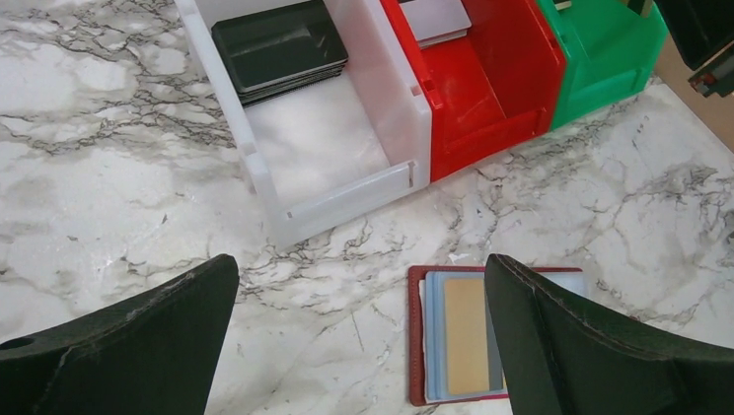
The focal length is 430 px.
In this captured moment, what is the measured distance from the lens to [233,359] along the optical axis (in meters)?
0.293

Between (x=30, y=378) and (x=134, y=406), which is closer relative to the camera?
(x=30, y=378)

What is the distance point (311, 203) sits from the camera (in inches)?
10.98

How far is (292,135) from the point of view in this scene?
32.9 cm

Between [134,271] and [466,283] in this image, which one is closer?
[134,271]

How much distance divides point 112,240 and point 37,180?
0.197 ft

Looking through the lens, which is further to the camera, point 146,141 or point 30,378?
point 146,141

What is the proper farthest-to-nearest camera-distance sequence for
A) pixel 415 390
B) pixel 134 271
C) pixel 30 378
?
pixel 415 390 → pixel 134 271 → pixel 30 378

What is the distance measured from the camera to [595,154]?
40.0cm

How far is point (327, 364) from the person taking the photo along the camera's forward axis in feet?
1.008

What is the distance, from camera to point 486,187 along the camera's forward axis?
36.4 cm

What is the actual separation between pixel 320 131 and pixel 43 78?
0.189 metres

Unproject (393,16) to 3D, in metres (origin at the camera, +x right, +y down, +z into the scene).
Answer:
(0.018, -0.126, 0.280)

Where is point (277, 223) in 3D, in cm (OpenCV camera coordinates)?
(-5.5, 1.0, 26.9)

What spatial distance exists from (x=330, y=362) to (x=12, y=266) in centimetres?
21.1

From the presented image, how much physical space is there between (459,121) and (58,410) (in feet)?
1.123

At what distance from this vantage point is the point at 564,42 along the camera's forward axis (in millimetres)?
311

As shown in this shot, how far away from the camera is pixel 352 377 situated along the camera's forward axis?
310 mm

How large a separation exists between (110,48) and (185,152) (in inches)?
3.59

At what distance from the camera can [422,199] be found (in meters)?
0.348

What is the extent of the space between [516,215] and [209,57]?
26.7 cm

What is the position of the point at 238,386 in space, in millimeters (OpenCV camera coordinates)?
(-87, 122, 291)

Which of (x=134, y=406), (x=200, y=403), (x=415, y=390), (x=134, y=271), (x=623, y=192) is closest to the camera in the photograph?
(x=134, y=406)
